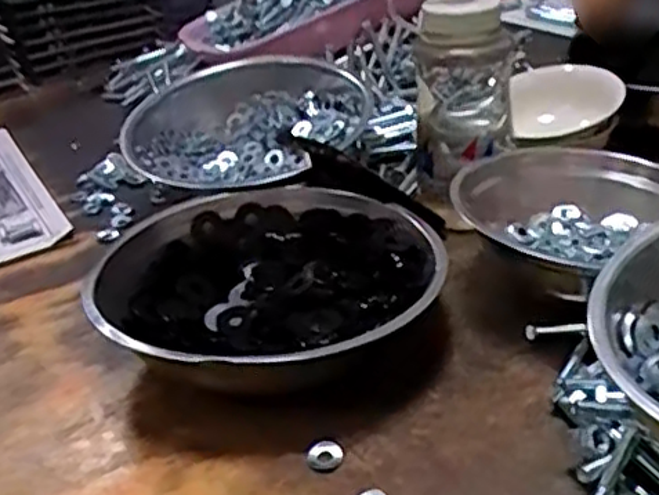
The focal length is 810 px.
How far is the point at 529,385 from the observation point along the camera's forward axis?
22.26 inches

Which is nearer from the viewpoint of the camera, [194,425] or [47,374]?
[194,425]

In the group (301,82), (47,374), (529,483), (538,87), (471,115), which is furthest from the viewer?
(301,82)

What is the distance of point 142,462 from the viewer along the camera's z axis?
1.761 ft

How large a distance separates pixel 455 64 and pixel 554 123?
180 millimetres

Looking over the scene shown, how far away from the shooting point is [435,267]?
0.598 metres

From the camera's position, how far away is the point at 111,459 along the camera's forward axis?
0.542 m

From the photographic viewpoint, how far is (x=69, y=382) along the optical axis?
2.030 feet

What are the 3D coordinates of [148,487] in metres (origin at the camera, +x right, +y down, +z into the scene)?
(-0.115, 0.152, 0.518)

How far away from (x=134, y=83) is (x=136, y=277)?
71.4cm

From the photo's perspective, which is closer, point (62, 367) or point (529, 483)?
point (529, 483)

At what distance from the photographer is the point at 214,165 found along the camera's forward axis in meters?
0.891

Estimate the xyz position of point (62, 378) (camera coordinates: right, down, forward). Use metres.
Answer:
(-0.203, 0.100, 0.625)

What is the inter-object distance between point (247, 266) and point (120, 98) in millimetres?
644

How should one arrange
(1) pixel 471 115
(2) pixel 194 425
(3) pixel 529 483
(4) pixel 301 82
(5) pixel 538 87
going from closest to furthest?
1. (3) pixel 529 483
2. (2) pixel 194 425
3. (1) pixel 471 115
4. (5) pixel 538 87
5. (4) pixel 301 82

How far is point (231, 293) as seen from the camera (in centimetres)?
66.8

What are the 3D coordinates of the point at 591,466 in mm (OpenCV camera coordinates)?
(150, 125, 462)

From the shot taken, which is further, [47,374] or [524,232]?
[524,232]

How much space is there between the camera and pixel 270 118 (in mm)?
929

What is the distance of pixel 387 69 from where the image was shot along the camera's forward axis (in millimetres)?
1032

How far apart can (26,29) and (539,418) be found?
116.6 cm

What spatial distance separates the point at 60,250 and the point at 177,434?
340mm

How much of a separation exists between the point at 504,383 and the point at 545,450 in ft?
0.247
